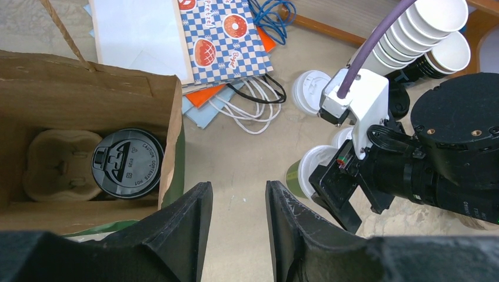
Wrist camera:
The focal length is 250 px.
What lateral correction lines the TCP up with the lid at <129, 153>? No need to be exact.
139 mm left
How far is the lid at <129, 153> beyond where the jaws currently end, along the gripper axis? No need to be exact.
112 mm
